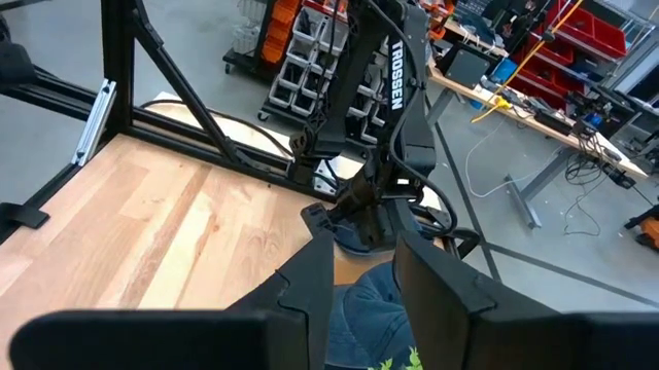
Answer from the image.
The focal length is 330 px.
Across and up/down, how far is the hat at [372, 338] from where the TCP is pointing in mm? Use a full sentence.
Relative to where the gripper currently aims, the hat at [372, 338] lies 38 millimeters right and 249 millimeters down.
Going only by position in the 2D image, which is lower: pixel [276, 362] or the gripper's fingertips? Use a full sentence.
Pixel [276, 362] is lower in the 2D image.
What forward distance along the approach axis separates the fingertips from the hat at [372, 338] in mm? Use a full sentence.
Counting only the direction the gripper points, the hat at [372, 338] is ahead of the jaw tips by 208 millimeters.
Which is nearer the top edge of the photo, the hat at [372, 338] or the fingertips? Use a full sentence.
The fingertips are closer to the top edge than the hat at [372, 338].
